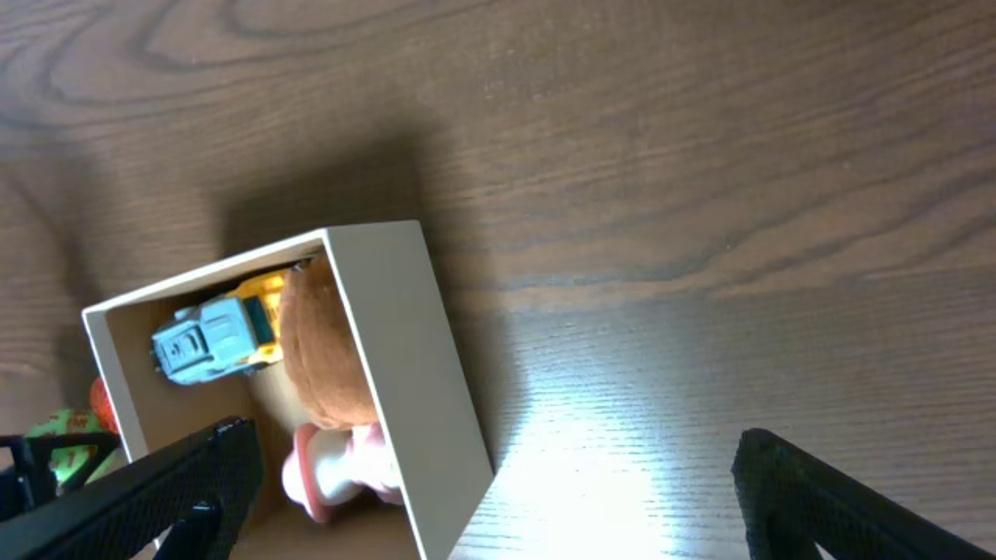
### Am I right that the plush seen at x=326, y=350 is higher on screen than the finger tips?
yes

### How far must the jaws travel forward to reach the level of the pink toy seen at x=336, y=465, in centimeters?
17.6 cm

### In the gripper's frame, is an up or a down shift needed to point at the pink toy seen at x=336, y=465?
down

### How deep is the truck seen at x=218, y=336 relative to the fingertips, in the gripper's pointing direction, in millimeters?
198 mm

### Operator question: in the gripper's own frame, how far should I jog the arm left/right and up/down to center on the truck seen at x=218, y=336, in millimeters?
left: 173 mm; down: 93 mm

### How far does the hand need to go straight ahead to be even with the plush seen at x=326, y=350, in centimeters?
16.1 cm

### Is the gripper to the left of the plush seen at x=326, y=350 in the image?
no

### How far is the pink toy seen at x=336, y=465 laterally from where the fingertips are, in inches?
left: 4.1 in

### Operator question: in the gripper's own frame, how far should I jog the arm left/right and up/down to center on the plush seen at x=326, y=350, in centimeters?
left: 9.2 cm; down: 7.9 cm

